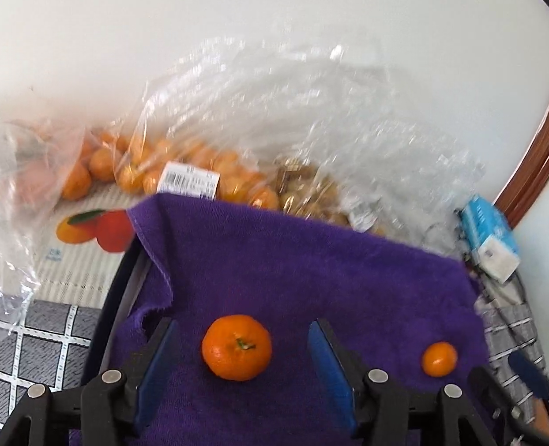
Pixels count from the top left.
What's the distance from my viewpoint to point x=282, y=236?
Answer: Depth: 22.7 cm.
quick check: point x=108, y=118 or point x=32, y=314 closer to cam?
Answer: That would be point x=32, y=314.
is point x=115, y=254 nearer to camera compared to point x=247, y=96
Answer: yes
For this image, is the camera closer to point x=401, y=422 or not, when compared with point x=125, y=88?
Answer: yes
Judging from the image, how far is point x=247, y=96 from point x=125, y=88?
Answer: Around 14.8 cm.
